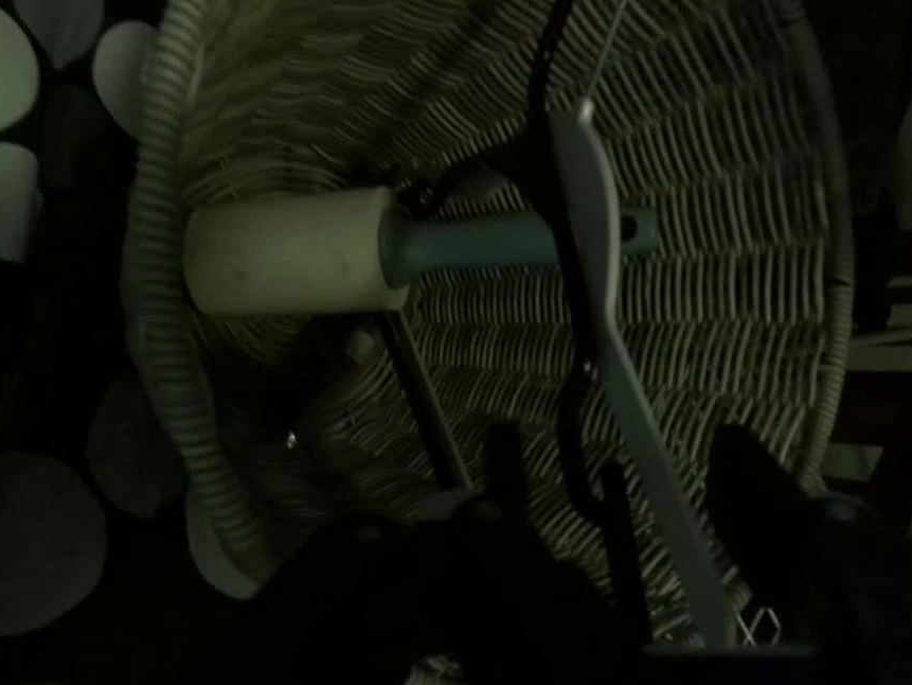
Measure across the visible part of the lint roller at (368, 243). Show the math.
True size ~ 6.0 cm
Edge pixels: (365, 189), (372, 311)
Size in the image = sqrt((372 - 365)**2 + (311 - 189)**2) = 122 px
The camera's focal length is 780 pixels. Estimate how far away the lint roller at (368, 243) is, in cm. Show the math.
Distance = focal length * true size / size in the image = 780 * 6.0 / 122 = 38.4 cm
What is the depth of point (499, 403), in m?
0.441
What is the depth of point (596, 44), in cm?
33.6
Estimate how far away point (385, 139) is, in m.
0.439
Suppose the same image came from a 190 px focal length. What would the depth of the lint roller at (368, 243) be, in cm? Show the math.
Distance = focal length * true size / size in the image = 190 * 6.0 / 122 = 9.3 cm
